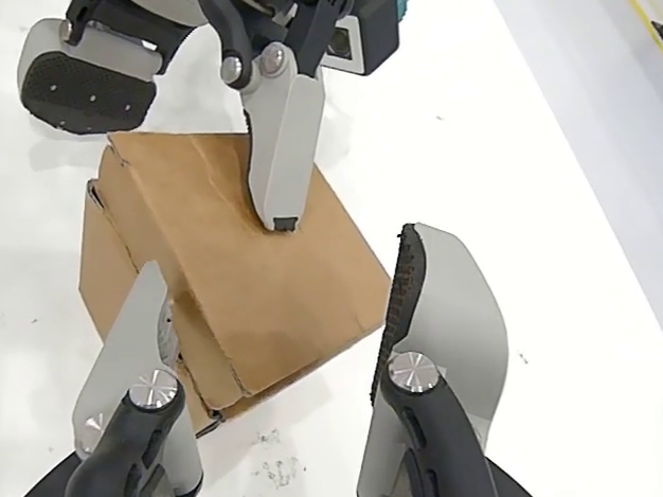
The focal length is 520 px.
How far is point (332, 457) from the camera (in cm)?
22.9
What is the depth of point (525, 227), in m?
0.353
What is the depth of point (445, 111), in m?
0.376
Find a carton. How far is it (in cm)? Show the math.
Position in the image: (297, 302)
Edge pixels: (132, 132), (293, 381)
Size in pixels = sqrt((293 - 132)^2 + (381 - 132)^2) = 297 px
Real size ≈ 8.7 cm
Distance from the camera = focal length * real size / size in pixels = 520 * 8.7 / 297 = 15.2 cm
